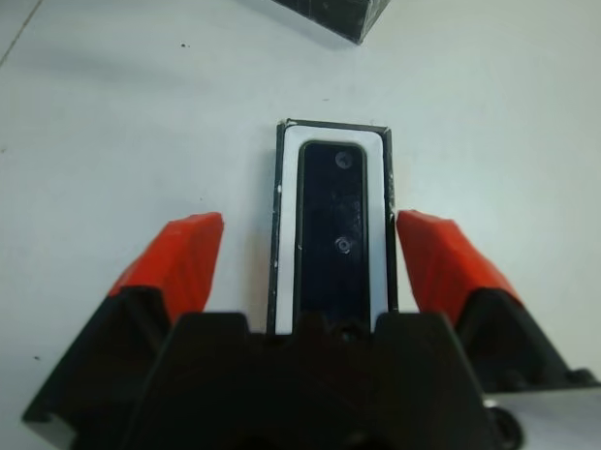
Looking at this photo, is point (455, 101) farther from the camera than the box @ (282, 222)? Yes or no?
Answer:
yes
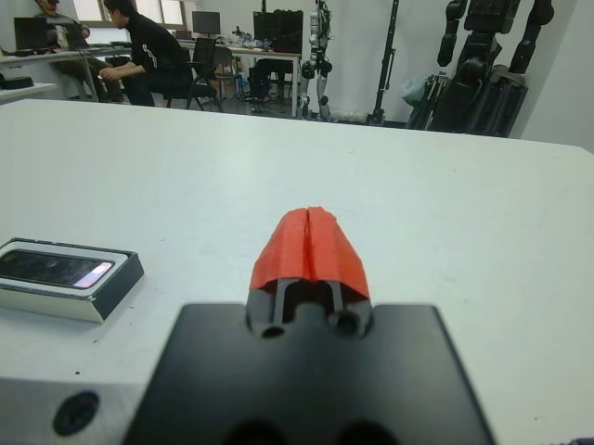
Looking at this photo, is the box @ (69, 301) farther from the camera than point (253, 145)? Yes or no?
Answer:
no
